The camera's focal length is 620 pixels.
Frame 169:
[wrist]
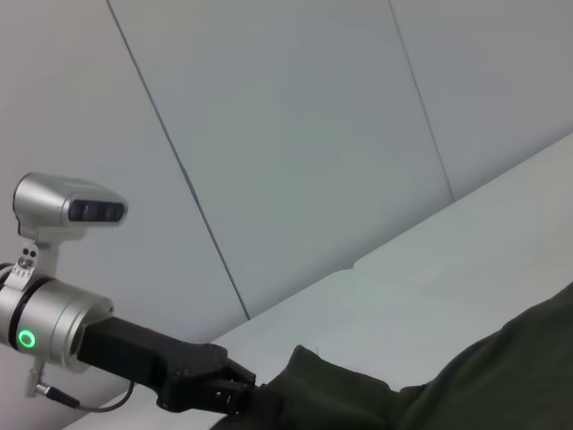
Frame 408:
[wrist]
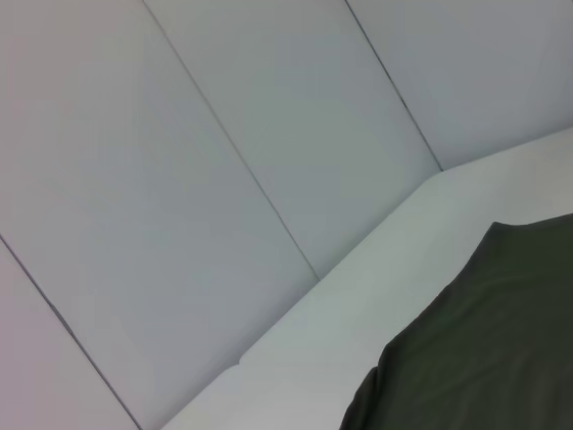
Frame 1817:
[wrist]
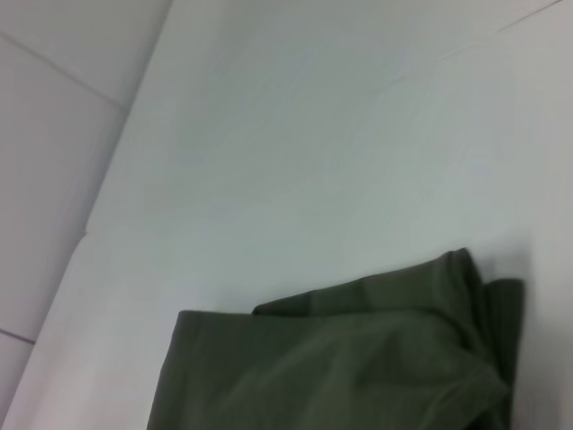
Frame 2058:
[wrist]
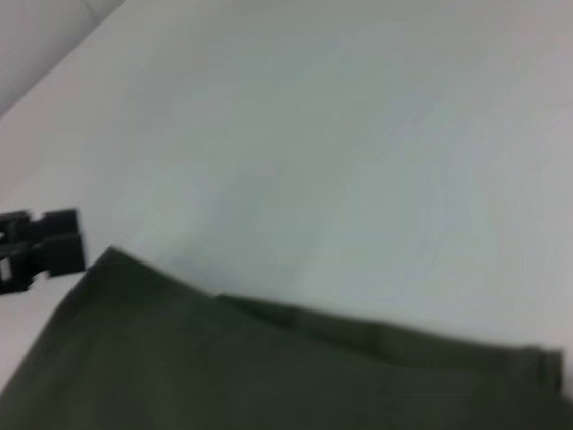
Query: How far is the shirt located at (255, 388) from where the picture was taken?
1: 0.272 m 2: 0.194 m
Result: 1
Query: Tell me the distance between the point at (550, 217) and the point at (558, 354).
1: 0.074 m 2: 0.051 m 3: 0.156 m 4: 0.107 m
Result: 1
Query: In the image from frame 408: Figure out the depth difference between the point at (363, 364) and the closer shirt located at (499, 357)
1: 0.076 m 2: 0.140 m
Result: 2
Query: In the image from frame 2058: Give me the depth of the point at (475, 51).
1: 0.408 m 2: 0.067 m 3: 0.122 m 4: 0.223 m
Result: 1
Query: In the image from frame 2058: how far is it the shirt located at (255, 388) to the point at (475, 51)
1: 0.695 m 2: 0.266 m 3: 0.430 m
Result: 2
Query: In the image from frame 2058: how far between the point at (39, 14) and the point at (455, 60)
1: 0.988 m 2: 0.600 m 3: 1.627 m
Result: 2
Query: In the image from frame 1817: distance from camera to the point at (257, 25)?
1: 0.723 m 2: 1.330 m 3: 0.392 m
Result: 1
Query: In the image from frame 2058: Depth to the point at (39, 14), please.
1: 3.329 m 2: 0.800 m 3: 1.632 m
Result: 2
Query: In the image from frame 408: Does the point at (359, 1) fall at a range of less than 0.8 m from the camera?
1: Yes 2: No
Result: 2
